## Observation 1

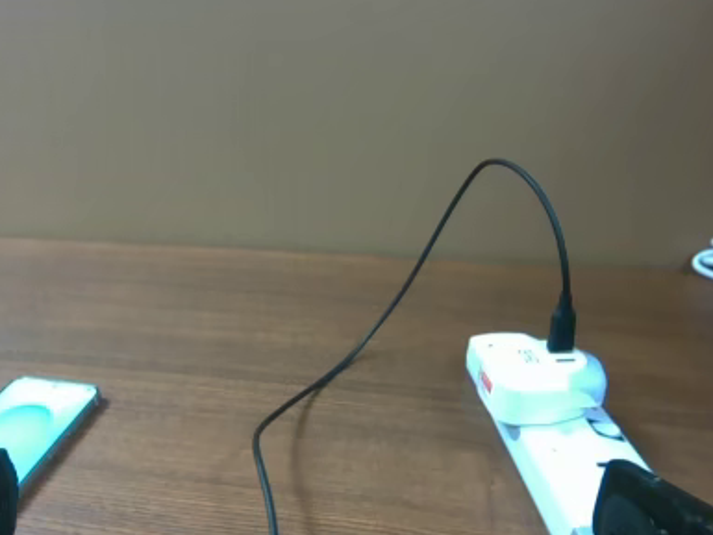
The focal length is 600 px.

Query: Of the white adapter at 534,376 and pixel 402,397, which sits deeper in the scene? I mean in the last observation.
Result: The farther one is pixel 402,397.
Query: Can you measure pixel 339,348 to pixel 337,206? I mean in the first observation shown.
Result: I get 20.5 cm.
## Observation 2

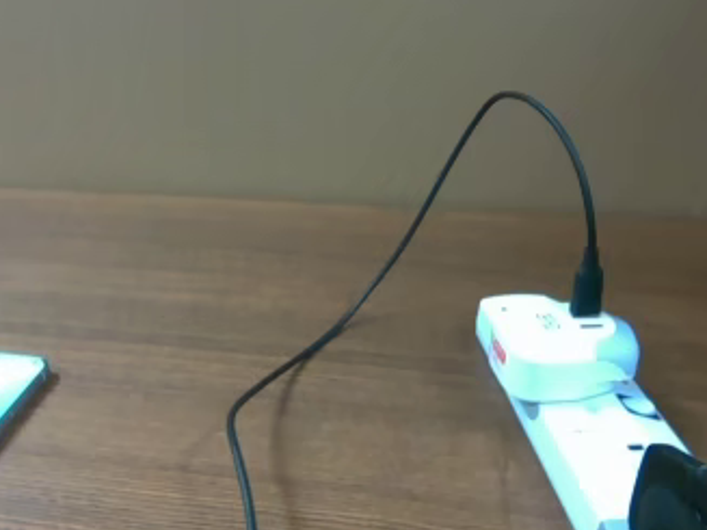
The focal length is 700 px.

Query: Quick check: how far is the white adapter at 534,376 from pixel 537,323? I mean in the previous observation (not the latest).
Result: 17.7 cm or so.
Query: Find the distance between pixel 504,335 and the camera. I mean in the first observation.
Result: Pixel 504,335 sits about 45.3 cm away.
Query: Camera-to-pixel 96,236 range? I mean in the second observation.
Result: 56.4 cm.
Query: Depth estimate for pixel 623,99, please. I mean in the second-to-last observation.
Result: The camera is 57.9 cm from pixel 623,99.
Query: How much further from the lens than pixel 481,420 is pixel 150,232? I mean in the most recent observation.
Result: Estimated 18.3 cm.
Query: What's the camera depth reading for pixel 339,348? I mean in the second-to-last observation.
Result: 47.5 cm.
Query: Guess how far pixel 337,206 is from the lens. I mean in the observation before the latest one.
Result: It's roughly 63.5 cm from the lens.
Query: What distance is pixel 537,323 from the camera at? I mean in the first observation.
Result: The depth is 52.6 cm.
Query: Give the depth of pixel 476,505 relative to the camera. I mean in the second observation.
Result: 34.1 cm or so.
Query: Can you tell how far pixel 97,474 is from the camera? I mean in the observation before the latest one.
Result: It's roughly 34.0 cm from the lens.
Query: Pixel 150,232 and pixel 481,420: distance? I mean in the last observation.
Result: Around 32.1 cm.
